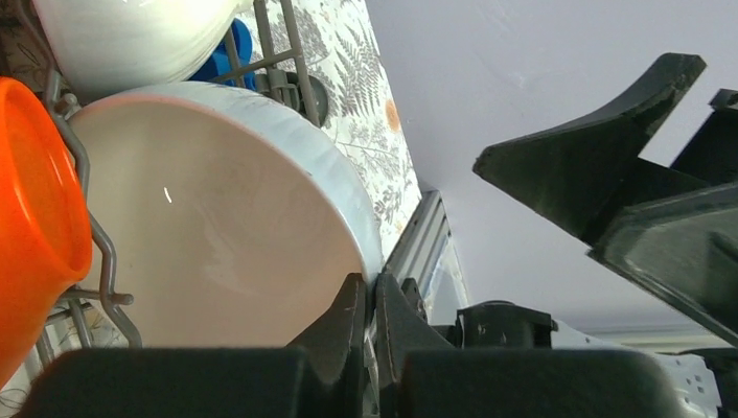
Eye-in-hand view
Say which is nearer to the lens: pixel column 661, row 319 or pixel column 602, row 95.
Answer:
pixel column 602, row 95
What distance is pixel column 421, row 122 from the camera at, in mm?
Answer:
657 millimeters
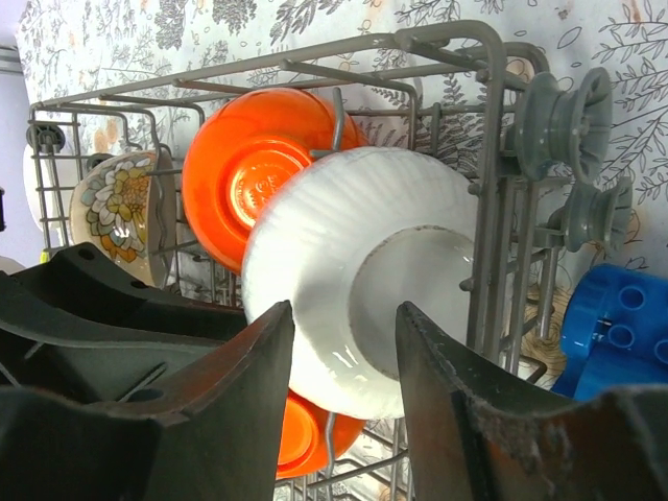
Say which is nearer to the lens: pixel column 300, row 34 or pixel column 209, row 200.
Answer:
pixel column 209, row 200
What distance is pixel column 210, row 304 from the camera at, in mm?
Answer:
214 millimeters
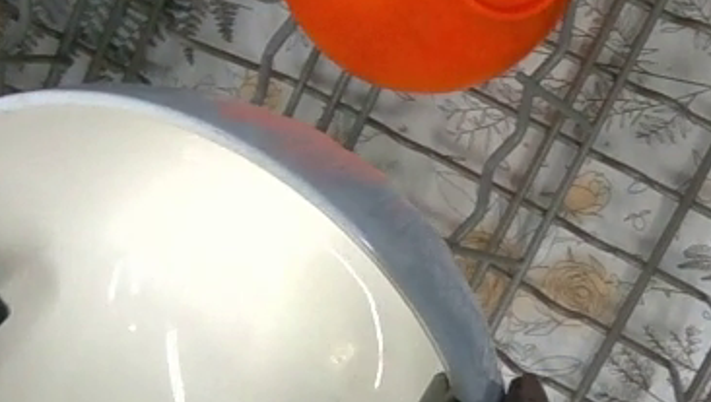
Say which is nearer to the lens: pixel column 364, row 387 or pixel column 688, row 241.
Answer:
pixel column 364, row 387
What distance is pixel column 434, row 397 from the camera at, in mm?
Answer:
123 millimeters
